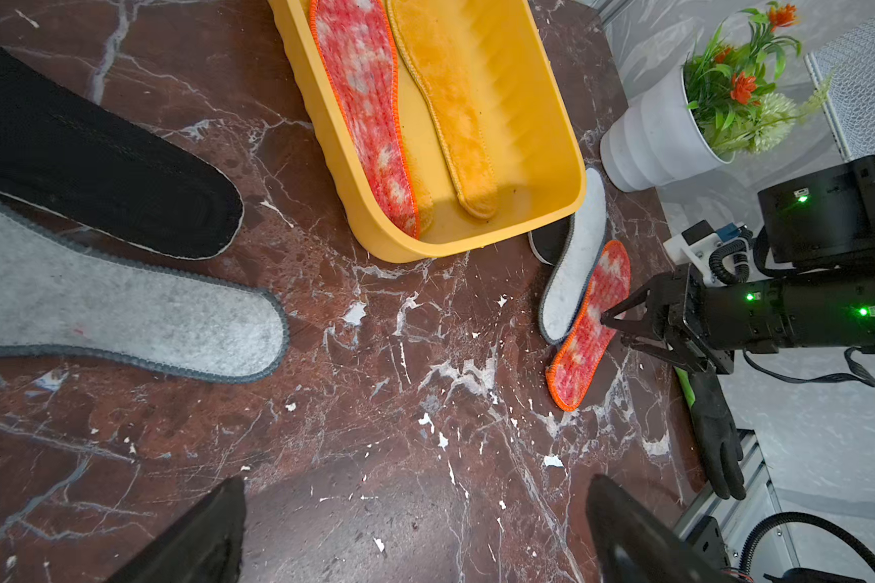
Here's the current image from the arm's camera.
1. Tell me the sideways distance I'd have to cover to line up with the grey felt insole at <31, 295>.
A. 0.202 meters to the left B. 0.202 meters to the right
A.
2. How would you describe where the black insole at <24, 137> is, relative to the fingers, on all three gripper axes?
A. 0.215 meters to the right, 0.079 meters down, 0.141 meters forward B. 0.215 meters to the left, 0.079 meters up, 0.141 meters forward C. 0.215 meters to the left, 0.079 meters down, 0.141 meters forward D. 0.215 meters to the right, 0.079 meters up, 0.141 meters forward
B.
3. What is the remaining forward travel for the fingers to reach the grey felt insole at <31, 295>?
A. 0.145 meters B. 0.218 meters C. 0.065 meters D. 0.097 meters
D.
